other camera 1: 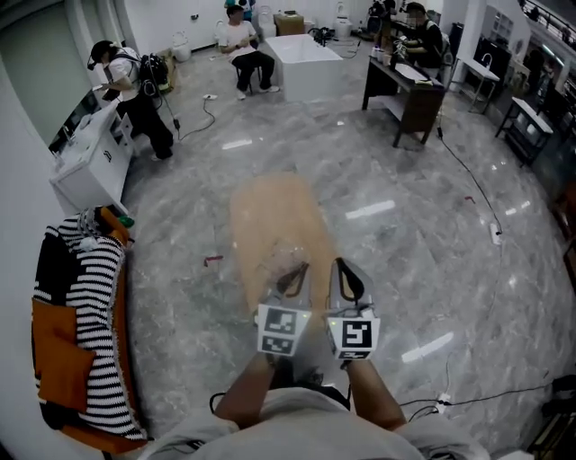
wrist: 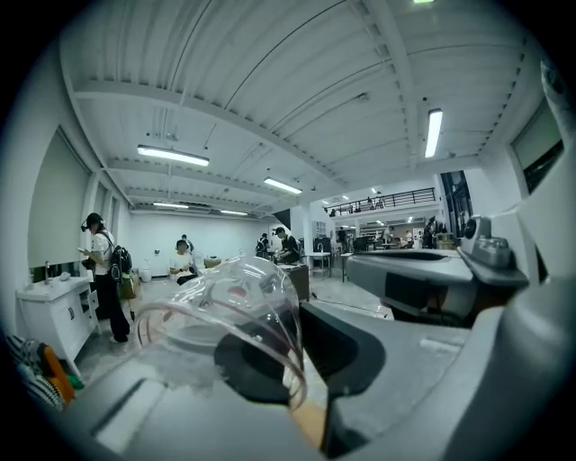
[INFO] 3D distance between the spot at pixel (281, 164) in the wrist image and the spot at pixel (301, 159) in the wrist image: 0.58 m
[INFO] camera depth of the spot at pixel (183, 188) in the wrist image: 3.01 m
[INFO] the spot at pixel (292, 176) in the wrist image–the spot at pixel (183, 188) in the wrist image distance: 2.94 m
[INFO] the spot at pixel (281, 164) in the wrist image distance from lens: 2.53 m
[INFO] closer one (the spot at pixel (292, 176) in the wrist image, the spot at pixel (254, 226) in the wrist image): the spot at pixel (292, 176) in the wrist image
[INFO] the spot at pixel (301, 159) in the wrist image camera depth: 2.10 m
